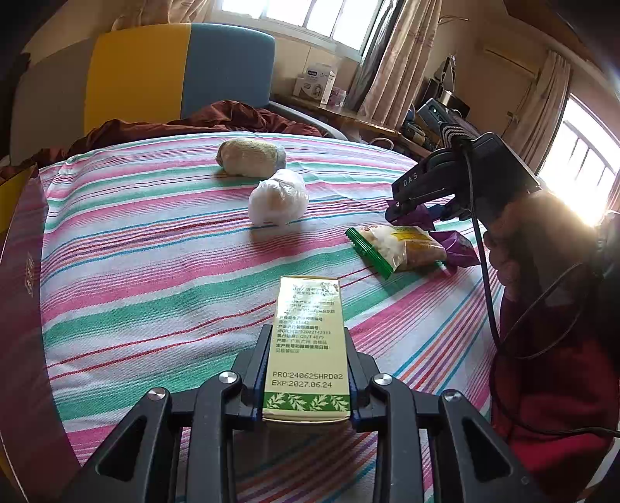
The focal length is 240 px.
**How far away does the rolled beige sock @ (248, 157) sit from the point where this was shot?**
22.3 cm.

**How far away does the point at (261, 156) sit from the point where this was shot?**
22.9 cm.

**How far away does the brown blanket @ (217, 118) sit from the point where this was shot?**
43.6 cm.

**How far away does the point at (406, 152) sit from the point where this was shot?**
152.6 cm.

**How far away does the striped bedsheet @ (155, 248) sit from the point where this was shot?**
14.0 cm.

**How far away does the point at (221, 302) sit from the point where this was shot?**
12.8 cm.

